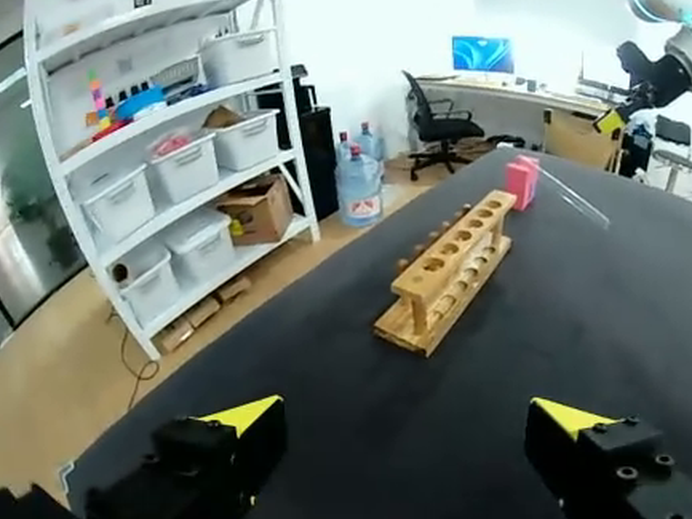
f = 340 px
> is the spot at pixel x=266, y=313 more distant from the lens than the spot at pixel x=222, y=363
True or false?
True.
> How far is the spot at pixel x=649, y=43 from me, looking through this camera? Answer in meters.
1.61 metres.
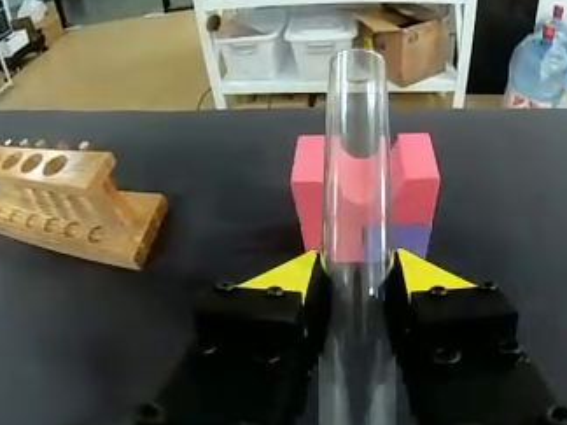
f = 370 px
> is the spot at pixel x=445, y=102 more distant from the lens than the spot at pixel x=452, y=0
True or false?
True.
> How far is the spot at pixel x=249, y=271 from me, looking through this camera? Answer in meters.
0.26 metres.
